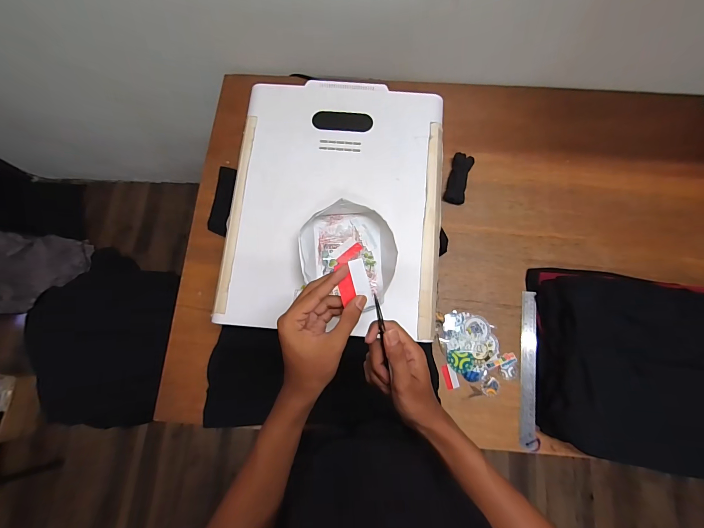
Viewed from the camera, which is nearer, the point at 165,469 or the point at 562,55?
the point at 562,55

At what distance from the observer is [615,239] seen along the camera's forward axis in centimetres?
75.8

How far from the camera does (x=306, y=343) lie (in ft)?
1.17

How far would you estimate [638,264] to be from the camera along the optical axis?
2.415ft

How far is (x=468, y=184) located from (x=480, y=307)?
1.014ft

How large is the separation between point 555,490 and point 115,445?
73.44 inches

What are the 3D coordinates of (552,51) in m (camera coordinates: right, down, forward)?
(0.522, -0.555, 0.846)

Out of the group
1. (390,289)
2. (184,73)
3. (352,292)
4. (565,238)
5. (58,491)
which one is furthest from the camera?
(184,73)

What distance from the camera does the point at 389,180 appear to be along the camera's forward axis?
637 millimetres

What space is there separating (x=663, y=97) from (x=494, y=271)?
0.67 metres

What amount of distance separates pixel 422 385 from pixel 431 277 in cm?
25.1

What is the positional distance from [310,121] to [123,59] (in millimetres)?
1576

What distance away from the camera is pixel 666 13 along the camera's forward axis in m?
0.71

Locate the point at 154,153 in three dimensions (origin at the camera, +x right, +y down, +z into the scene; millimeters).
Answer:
(-1116, -626, 1834)

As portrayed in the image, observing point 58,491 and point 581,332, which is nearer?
point 581,332

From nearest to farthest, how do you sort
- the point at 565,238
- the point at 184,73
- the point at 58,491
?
the point at 565,238, the point at 58,491, the point at 184,73

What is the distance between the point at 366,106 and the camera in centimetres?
66.2

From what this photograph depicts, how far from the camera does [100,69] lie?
1.58m

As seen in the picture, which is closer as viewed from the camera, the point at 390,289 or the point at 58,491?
the point at 390,289

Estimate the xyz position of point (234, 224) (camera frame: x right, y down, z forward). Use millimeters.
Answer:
(-225, -76, 625)

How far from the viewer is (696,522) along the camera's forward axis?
1308mm

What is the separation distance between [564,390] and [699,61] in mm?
854

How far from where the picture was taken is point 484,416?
2.247 feet
